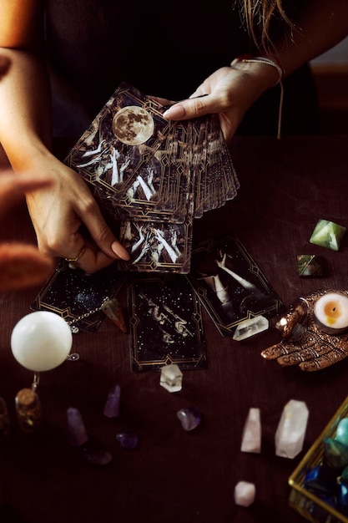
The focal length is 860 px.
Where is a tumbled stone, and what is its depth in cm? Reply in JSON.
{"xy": [291, 429], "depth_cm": 75.2}
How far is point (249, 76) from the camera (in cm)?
95.3
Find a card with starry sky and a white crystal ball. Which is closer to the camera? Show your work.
Card with starry sky: at (231, 284), depth ≈ 84.4 cm
White crystal ball: at (41, 341), depth ≈ 72.2 cm
Depths: 72.2 < 84.4
Closer to the camera: white crystal ball
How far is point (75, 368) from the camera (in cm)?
78.2
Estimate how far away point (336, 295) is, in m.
0.820
